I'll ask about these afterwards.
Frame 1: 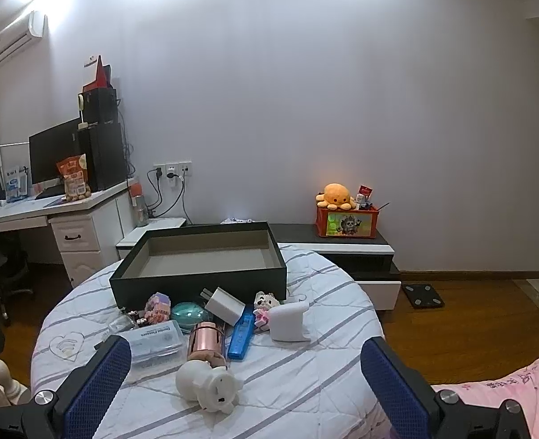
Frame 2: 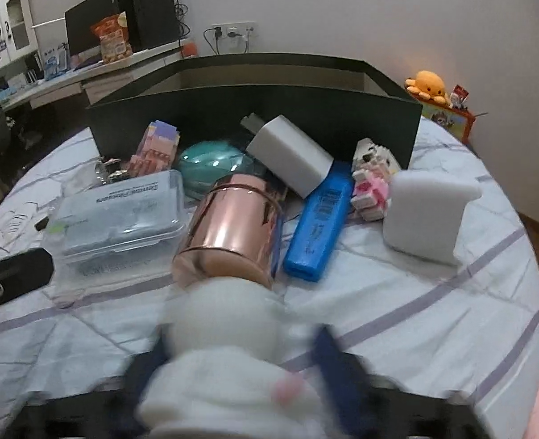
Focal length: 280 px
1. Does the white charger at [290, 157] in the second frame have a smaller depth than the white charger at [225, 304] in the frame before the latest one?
Yes
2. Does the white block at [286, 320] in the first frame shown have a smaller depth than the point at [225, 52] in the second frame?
Yes
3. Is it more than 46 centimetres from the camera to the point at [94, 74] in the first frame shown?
Yes
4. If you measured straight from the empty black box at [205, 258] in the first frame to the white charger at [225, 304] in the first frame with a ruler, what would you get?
21.8 centimetres
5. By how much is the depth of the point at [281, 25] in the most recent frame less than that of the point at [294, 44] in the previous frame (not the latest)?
23.0 centimetres
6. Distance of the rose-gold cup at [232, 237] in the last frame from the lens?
11.2 centimetres
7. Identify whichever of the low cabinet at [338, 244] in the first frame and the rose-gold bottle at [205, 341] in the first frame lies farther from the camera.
The low cabinet
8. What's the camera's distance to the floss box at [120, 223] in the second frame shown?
12.9 centimetres
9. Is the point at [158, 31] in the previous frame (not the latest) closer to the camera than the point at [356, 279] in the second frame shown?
No
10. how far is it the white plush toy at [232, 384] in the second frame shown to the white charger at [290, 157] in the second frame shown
13.7 centimetres
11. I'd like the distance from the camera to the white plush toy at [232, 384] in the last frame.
6.1 centimetres
